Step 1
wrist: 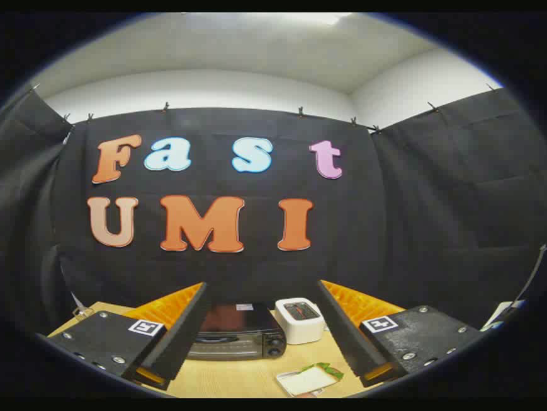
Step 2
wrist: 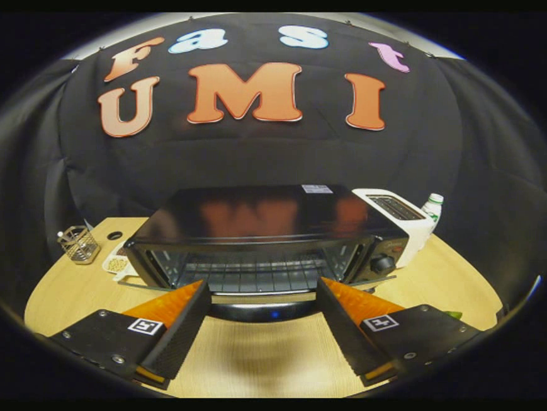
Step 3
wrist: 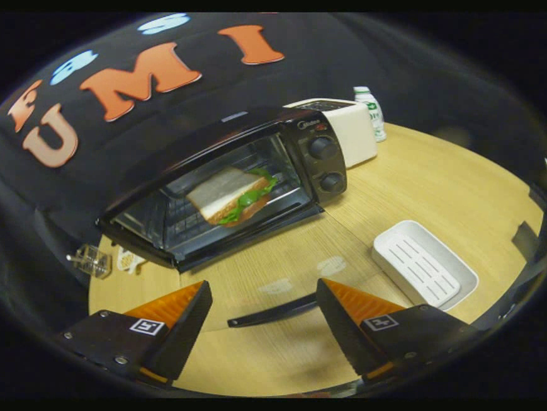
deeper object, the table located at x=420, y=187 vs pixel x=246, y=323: the table located at x=420, y=187
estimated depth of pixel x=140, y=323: 65 mm
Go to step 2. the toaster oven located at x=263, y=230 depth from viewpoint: 250 mm
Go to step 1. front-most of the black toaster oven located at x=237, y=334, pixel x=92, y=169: the black toaster oven located at x=237, y=334
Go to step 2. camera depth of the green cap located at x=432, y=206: 419 mm
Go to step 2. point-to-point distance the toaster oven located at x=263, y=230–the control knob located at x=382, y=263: 171 mm
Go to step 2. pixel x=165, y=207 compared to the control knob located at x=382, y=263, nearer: the control knob located at x=382, y=263
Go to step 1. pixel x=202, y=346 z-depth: 369 mm
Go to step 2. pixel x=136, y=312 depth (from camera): 80 mm
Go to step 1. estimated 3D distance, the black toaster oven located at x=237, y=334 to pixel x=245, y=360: 131 mm
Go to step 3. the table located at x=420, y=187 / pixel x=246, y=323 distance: 369 mm
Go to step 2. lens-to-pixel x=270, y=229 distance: 252 mm
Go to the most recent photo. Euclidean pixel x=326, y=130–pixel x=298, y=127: 39 mm
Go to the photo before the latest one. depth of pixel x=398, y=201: 465 mm
